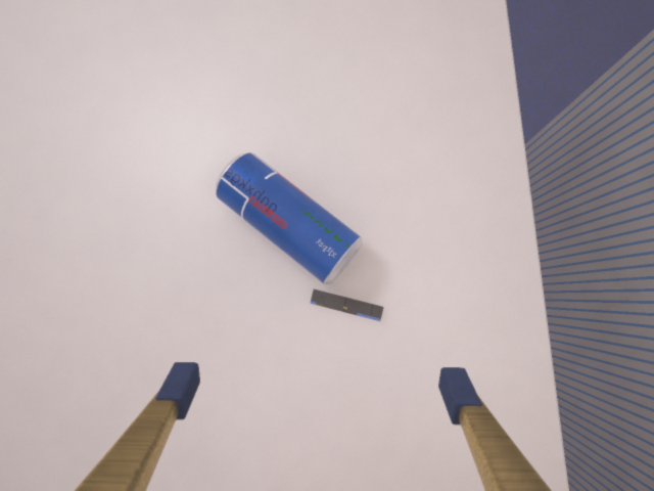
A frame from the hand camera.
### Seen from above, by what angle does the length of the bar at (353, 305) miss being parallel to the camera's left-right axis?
~14°

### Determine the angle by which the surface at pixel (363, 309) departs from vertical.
~90°

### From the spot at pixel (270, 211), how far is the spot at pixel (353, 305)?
~11.6 centimetres

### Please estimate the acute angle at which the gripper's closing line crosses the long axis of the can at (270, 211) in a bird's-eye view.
~38°

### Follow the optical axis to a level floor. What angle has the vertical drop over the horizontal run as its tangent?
~82°

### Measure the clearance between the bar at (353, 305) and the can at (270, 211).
~1.3 centimetres

